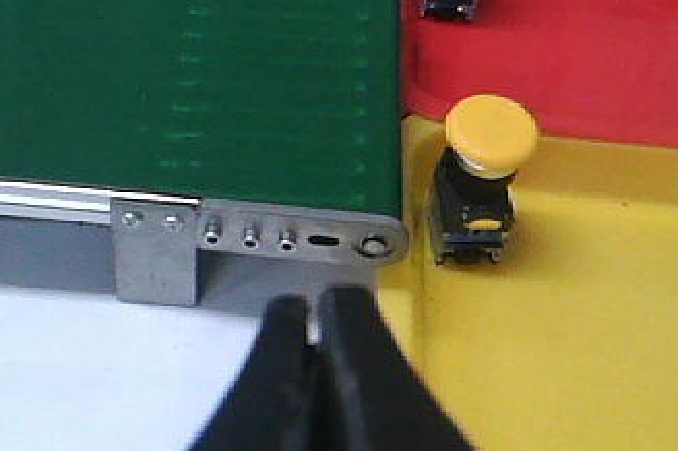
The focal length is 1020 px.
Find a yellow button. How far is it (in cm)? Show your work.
Location: (490, 129)
Edges: (464, 99), (519, 164)
Size in the image = √((519 − 464)² + (164 − 99)²) = 85 px
Real size ≈ 3.5 cm
Distance from the camera = focal length × real size / size in the image = 1020 × 3.5 / 85 = 42.0 cm
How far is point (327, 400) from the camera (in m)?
0.089
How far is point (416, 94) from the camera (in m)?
0.483
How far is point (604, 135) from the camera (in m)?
0.472
